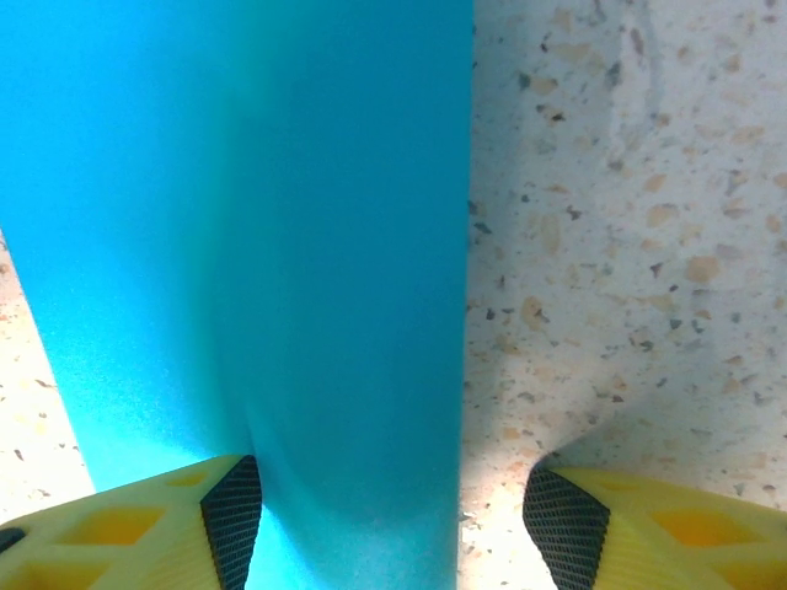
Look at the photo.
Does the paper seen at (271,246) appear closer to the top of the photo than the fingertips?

yep

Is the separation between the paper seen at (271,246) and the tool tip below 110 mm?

yep

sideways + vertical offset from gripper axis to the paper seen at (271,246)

left 21 mm / up 46 mm

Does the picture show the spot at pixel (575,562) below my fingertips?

yep

